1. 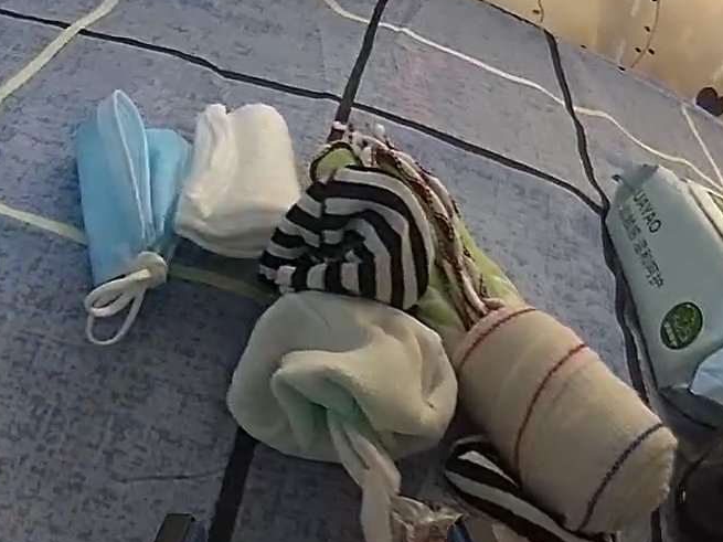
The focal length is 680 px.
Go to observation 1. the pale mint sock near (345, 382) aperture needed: 6.5cm
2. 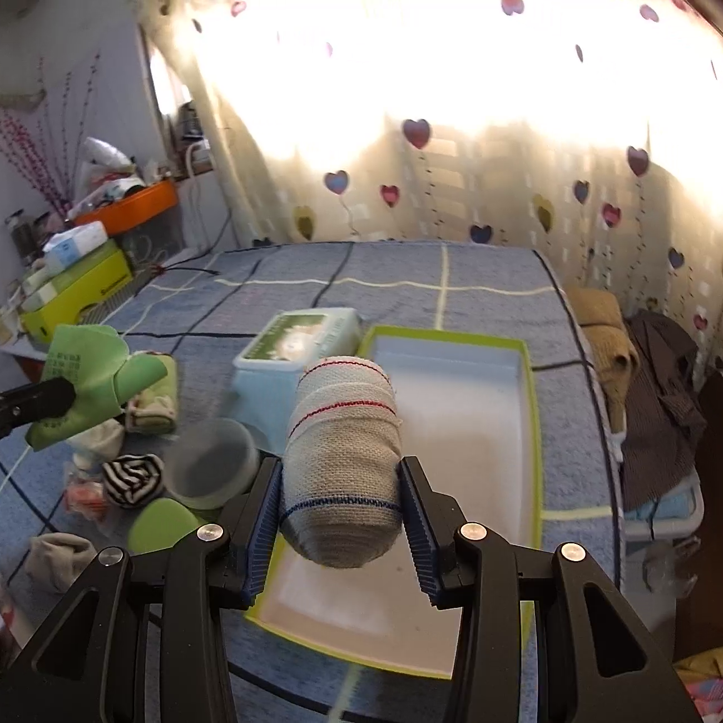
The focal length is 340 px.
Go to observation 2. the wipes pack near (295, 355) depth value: 25.9cm
